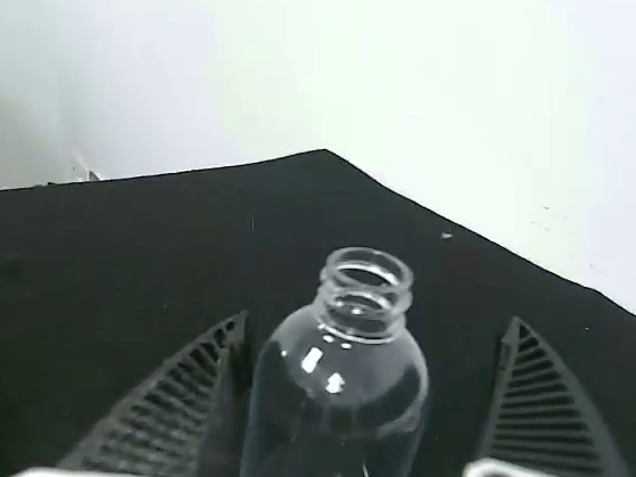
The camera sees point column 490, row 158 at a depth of 43.2 centimetres.
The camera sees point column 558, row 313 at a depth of 35.2 centimetres.
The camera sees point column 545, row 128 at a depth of 39.4 centimetres.
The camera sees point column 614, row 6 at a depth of 34.0 centimetres.
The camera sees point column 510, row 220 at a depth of 43.1 centimetres.
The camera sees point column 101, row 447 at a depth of 8.5 centimetres.
